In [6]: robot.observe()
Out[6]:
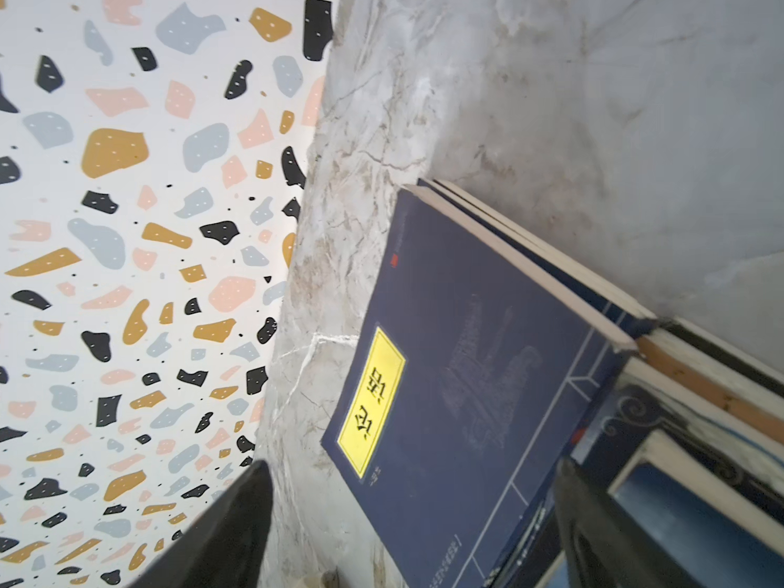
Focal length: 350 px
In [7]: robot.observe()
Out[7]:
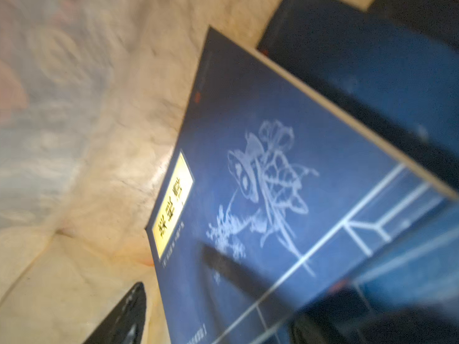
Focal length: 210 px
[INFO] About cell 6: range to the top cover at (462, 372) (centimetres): 15.7
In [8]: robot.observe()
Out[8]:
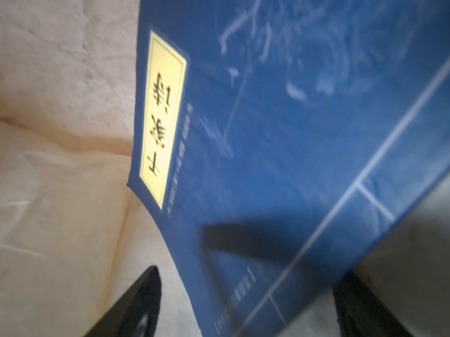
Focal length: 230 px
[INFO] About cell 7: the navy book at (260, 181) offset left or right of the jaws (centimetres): 1.8 right
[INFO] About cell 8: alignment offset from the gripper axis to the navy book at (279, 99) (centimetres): 0.9 right and 6.9 up
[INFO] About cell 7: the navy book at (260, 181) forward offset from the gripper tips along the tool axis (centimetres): 1.5
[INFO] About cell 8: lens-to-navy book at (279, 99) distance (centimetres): 6.7
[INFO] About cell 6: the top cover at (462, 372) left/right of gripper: right
